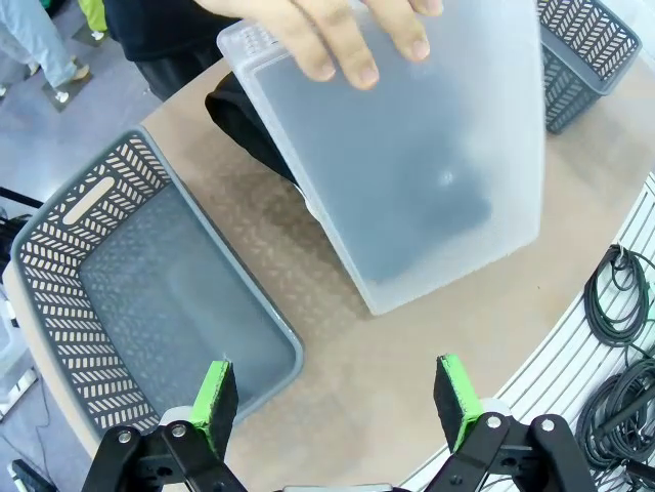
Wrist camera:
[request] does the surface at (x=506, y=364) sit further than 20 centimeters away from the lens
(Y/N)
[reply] Y
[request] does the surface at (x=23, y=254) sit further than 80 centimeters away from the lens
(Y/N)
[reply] N
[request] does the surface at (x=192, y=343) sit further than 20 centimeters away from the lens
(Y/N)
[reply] Y
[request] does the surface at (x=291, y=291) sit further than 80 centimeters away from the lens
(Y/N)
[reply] N
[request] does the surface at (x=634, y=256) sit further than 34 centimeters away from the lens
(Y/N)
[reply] Y
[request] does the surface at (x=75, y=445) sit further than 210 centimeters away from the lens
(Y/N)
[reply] N
